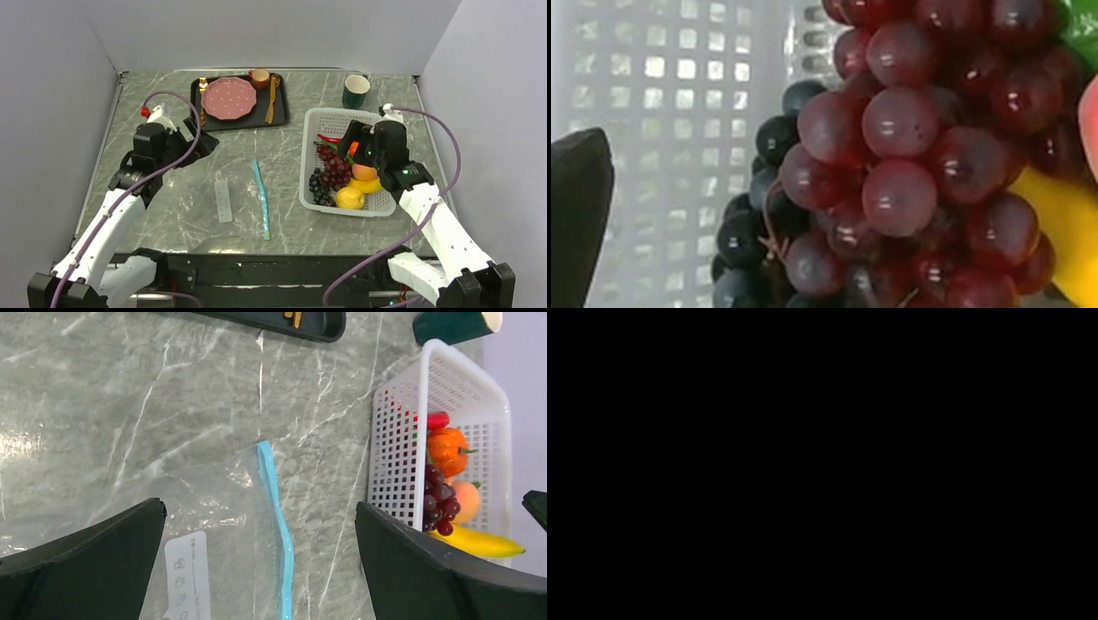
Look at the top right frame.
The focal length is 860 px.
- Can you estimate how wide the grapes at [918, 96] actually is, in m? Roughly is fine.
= 0.02
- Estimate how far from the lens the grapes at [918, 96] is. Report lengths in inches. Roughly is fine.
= 9
